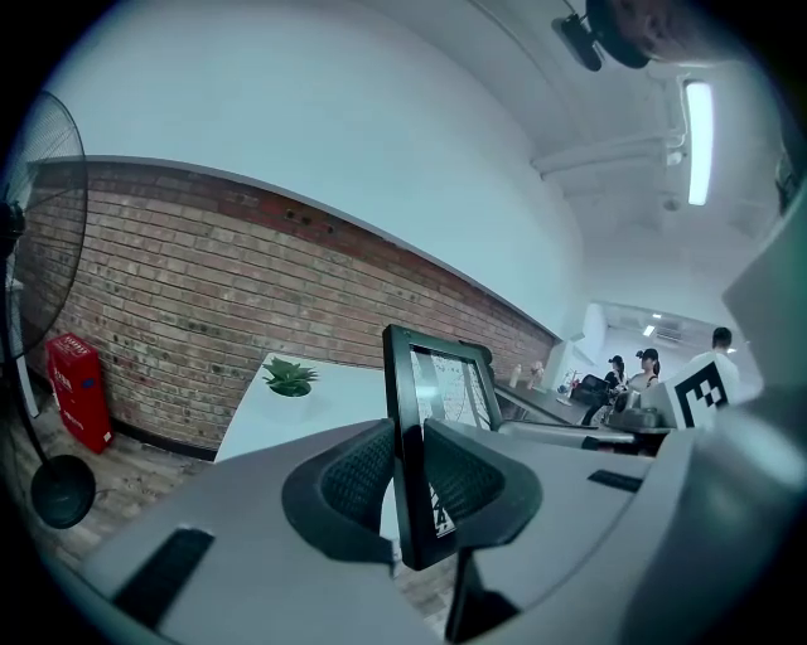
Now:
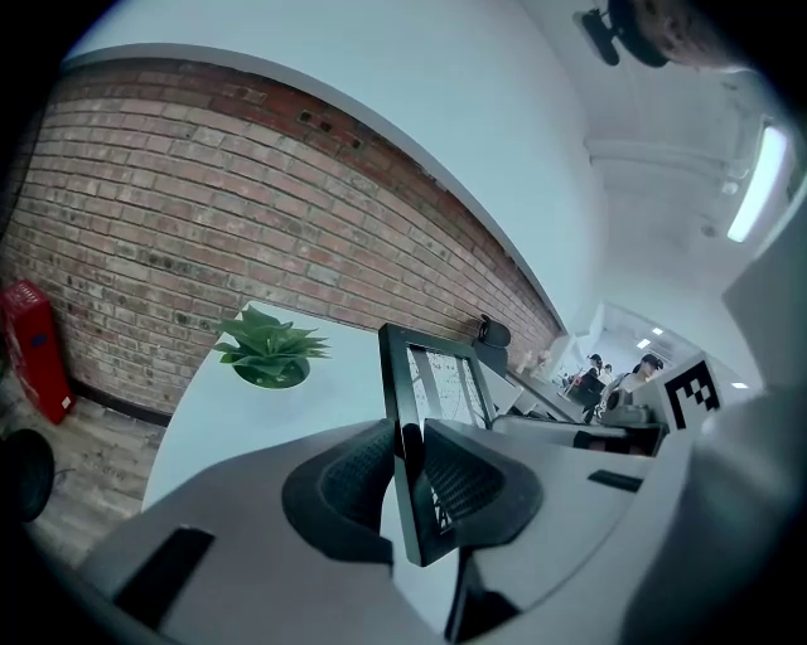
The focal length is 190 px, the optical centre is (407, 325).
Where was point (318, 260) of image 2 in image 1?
[316, 318]
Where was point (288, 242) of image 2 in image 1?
[292, 309]
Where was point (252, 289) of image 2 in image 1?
[270, 344]
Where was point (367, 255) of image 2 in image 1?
[351, 310]
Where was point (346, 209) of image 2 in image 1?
[331, 280]
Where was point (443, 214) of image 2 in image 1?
[406, 267]
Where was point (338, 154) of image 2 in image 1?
[319, 240]
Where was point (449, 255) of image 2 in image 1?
[418, 297]
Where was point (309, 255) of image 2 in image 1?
[309, 316]
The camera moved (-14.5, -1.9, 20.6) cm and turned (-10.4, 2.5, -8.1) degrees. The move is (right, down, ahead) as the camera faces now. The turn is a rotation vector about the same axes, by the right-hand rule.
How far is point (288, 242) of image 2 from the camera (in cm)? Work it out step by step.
Same point in image 1: (292, 309)
Lens distortion: too large to triangulate
Depth by eye ≈ 53.7 cm
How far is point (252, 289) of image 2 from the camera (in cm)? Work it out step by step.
Same point in image 1: (270, 344)
Lens distortion: too large to triangulate
Depth by eye ≈ 53.4 cm
